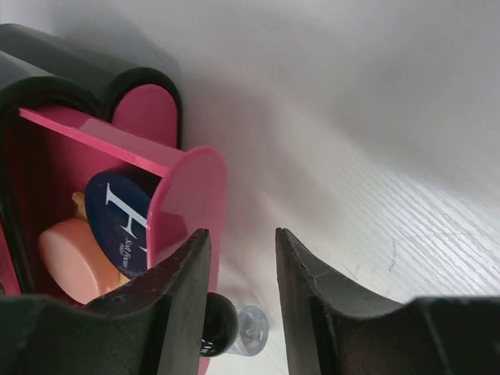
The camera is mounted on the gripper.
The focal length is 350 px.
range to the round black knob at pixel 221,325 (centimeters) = 16
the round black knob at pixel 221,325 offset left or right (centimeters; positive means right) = -1
